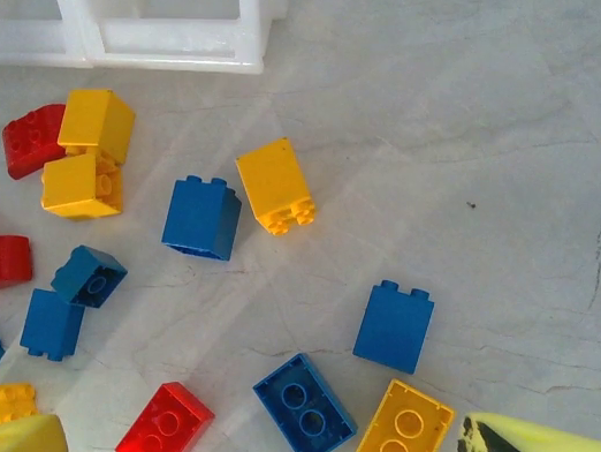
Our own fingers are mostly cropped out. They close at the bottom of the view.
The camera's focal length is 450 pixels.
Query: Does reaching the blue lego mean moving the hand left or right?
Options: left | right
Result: right
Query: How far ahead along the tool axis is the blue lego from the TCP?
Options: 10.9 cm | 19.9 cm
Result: 10.9 cm
